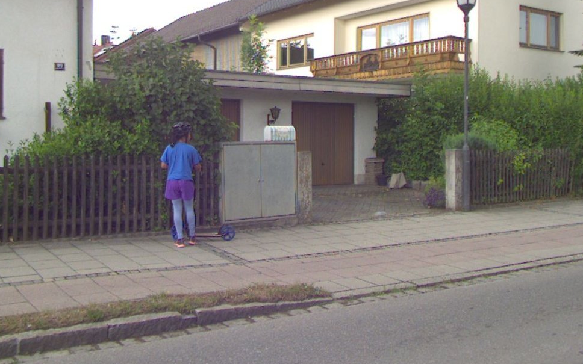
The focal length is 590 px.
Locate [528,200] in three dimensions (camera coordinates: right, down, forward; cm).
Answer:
(464, 32, 1276)

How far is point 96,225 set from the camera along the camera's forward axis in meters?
7.67

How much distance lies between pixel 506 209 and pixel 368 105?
24.2 feet

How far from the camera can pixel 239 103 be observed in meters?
15.3

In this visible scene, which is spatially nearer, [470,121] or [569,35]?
[470,121]

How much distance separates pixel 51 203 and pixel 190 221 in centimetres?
175

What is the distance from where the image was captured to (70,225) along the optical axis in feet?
24.4

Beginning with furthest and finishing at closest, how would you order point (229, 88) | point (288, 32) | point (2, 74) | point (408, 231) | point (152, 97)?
point (288, 32) > point (229, 88) > point (2, 74) > point (408, 231) > point (152, 97)

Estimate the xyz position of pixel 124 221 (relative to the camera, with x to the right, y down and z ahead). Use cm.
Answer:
(-239, 54, 831)

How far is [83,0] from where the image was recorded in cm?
1124

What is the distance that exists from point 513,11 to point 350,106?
690 cm

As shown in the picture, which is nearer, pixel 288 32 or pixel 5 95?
pixel 5 95

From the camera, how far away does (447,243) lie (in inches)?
328

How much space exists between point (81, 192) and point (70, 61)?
456 cm

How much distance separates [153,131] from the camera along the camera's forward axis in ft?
26.1

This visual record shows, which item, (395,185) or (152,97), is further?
(395,185)

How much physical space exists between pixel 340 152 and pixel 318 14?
29.0 feet

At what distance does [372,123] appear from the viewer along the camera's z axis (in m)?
18.2

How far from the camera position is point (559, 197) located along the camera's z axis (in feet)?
43.9

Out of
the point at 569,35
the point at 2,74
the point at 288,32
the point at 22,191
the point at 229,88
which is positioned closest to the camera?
the point at 22,191

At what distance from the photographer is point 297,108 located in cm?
1672

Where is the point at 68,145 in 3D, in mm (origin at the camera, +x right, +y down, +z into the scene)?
(-2869, -434, 7309)

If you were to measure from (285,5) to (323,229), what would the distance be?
62.8ft
